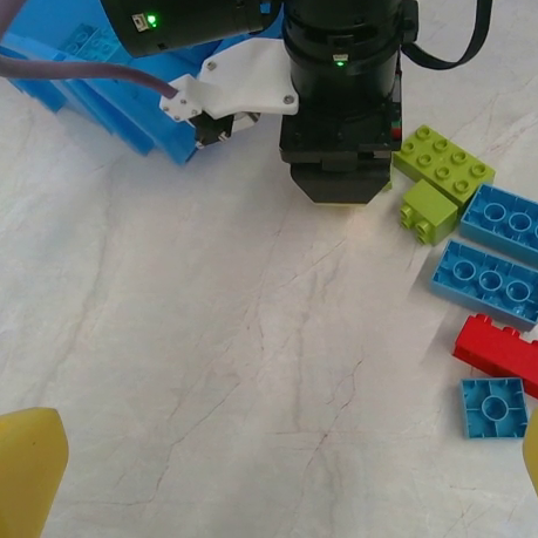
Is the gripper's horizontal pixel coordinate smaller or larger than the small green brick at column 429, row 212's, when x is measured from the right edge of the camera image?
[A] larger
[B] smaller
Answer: [A]
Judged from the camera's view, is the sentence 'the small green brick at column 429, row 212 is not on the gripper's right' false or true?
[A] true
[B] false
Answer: [B]
